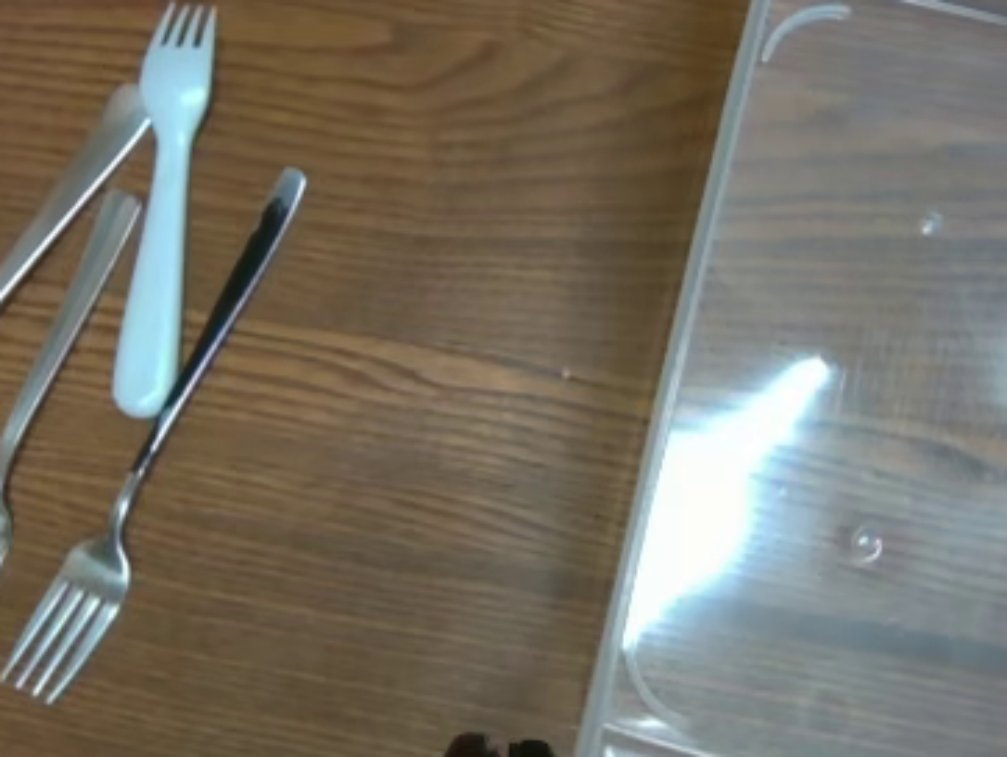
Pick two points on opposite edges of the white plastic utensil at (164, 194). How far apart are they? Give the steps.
Actual span ≈ 15.7 cm
Opposite edges: (143, 417), (183, 4)
Apparent span = sqrt((183 - 143)^2 + (417 - 4)^2) = 415 px
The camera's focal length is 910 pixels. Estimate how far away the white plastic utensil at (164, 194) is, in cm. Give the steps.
Depth = focal length * actual span / apparent span = 910 * 15.7 / 415 = 34.4 cm
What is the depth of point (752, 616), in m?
0.310
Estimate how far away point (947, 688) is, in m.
0.306
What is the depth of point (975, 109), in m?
0.335
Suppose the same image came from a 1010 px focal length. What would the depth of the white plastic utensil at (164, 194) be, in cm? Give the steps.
Depth = focal length * actual span / apparent span = 1010 * 15.7 / 415 = 38.2 cm
